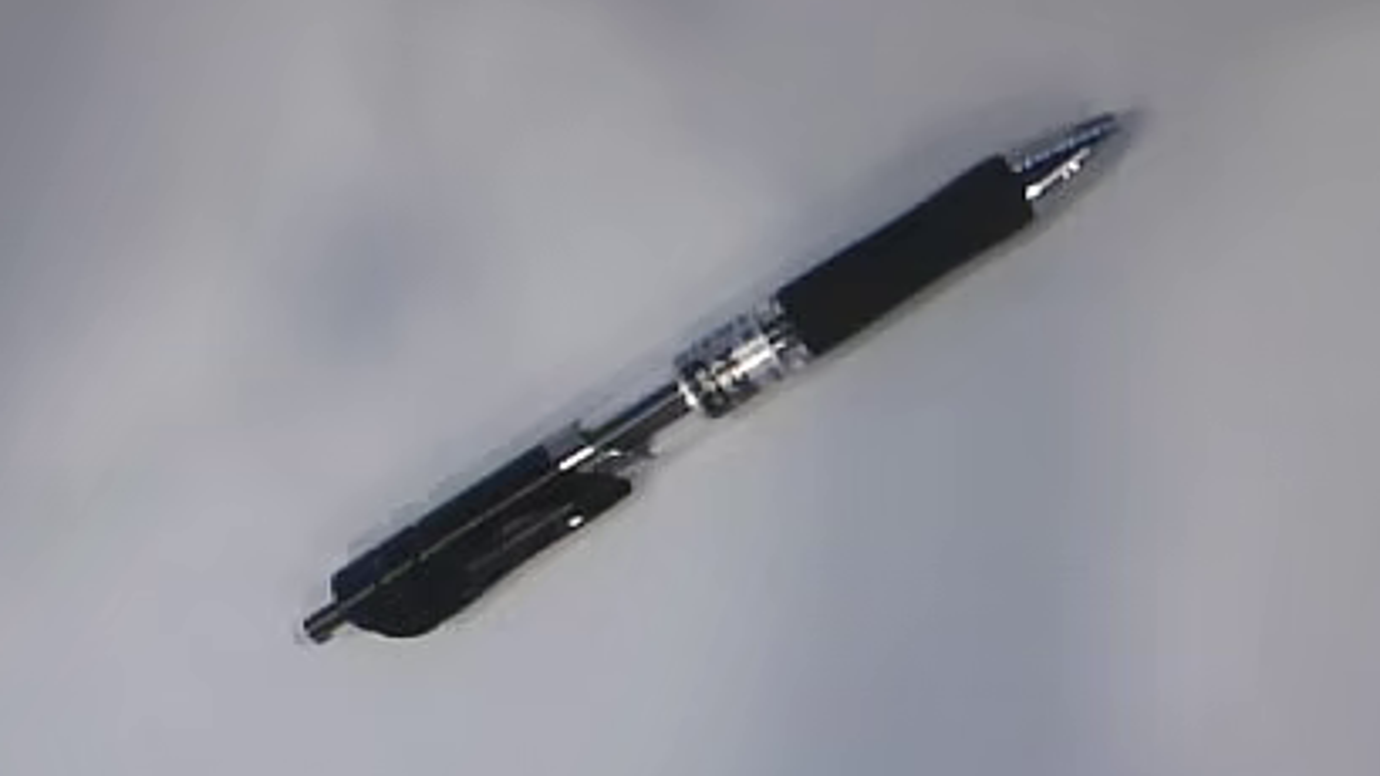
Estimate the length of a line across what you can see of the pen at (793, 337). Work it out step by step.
Actual span ~ 14.5 cm
Endpoints: (322, 640), (1117, 130)
Apparent span = sqrt((1117 - 322)**2 + (640 - 130)**2) = 945 px
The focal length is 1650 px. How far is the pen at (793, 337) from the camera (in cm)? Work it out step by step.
Distance = focal length * actual span / apparent span = 1650 * 14.5 / 945 = 25.3 cm
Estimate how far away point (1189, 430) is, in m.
0.248
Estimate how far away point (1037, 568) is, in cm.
25.6
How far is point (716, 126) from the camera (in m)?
0.247
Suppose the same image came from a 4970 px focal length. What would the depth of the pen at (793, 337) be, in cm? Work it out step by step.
Distance = focal length * actual span / apparent span = 4970 * 14.5 / 945 = 76.3 cm
